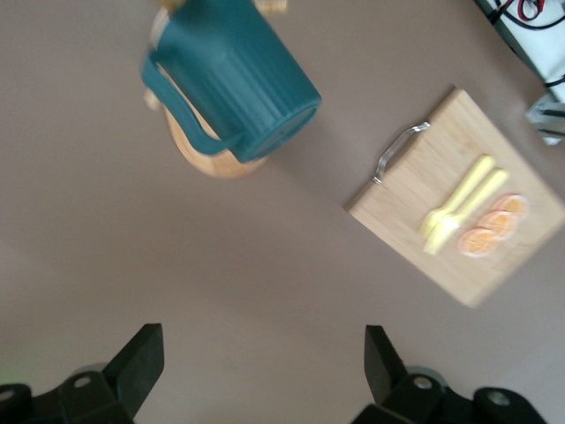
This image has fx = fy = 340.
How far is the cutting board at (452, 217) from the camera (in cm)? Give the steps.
Physical size ~ 23.7 cm
Edges: (411, 262), (514, 150)
Apparent size = sqrt((514 - 411)**2 + (262 - 150)**2) = 152 px
Depth = focal length * physical size / apparent size = 340 * 23.7 / 152 = 53.0 cm
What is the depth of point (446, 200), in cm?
54.3
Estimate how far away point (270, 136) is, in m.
0.23
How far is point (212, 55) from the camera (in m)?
0.21
